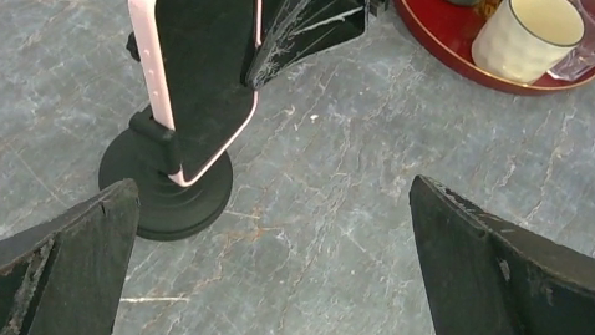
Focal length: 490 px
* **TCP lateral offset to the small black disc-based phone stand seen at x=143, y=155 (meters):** 0.07 to the left
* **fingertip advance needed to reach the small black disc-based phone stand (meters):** 0.07
